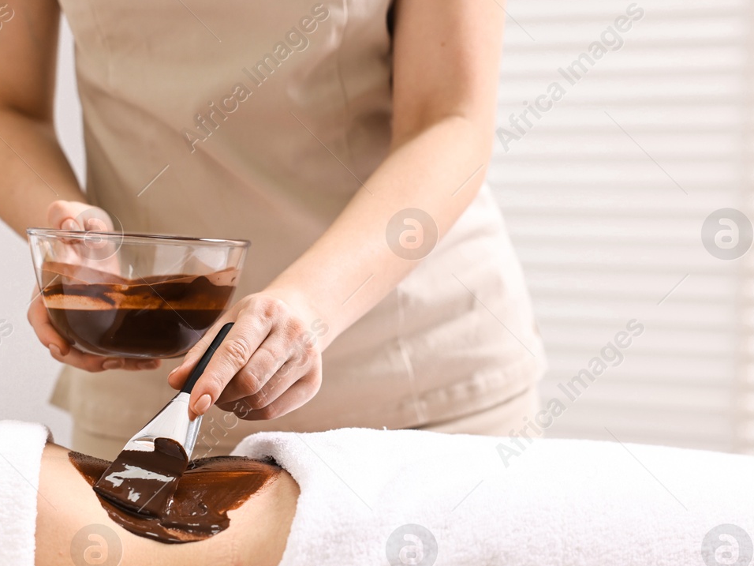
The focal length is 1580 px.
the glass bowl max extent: 13.8 centimetres
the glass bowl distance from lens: 111.1 centimetres
